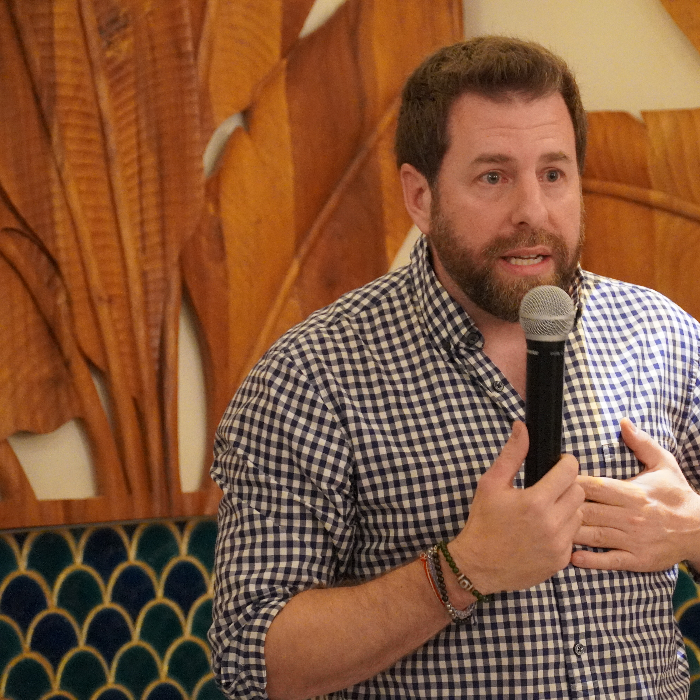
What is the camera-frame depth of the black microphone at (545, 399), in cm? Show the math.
Opposite edges: (546, 284), (546, 472)
Physical size parallel to the image plane ≈ 17.9 cm
Size in the image = 472 − 284 = 188 px
Focal length ≈ 4010 px
Depth = focal length × physical size / size in the image = 4010 × 17.9 / 188 = 381.8 cm
